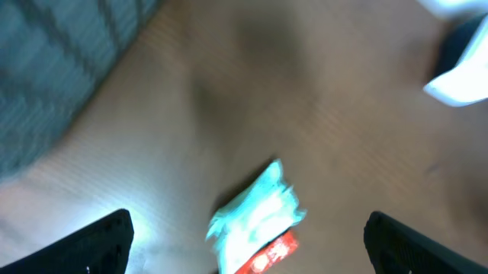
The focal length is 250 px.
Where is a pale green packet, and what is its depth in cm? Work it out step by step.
Position in the image: (261, 212)
Edges: (213, 248), (291, 187)
Span in the image = sqrt((291 - 213)**2 + (248 - 187)**2) = 99 px
Actual span ~ 12.6 cm
Depth = focal length * actual span / span in the image = 250 * 12.6 / 99 = 31.8 cm
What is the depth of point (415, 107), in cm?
40.4
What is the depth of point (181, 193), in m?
0.302
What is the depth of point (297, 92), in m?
0.350
